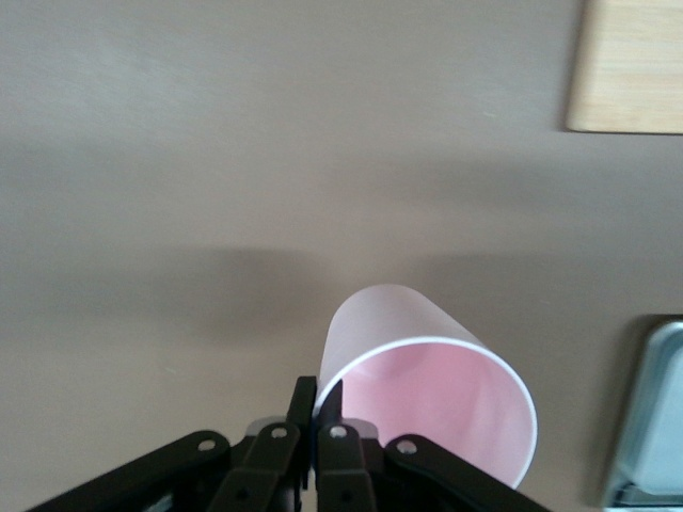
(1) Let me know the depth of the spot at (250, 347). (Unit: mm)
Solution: 323 mm
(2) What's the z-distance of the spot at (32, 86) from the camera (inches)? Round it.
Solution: 10 in
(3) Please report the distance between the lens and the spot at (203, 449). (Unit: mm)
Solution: 107 mm
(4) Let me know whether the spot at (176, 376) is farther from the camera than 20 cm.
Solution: Yes
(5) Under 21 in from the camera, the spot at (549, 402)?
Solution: Yes
